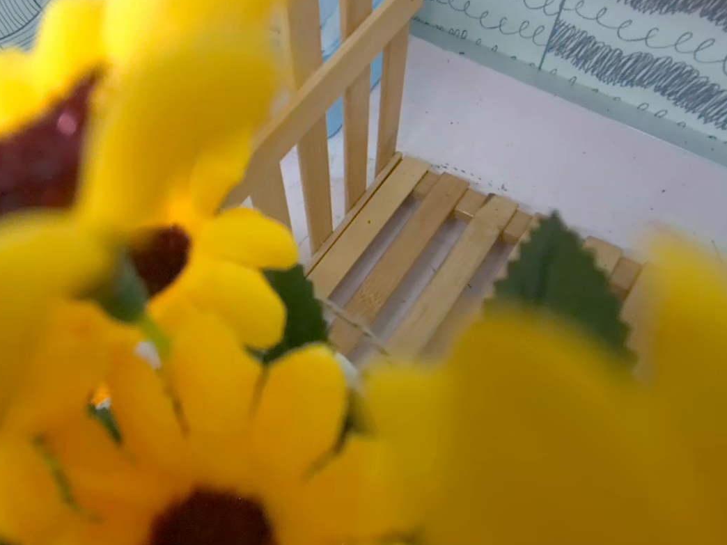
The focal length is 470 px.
The z-distance from the camera to the spot at (328, 209) is 31 centimeters.
The depth at the spot at (700, 9) is 37 centimeters.
The estimated distance from the spot at (462, 94) to the spot at (560, 44) is 8 centimeters.
Along the optical axis, the spot at (442, 31) is offset behind the spot at (396, 161) by 12 centimeters.
The depth at the spot at (2, 22) is 40 centimeters.
The distance from the spot at (2, 22) to the spot at (396, 161) is 41 centimeters.
Along the camera's viewing axis, the spot at (560, 44) is 44 centimeters out.
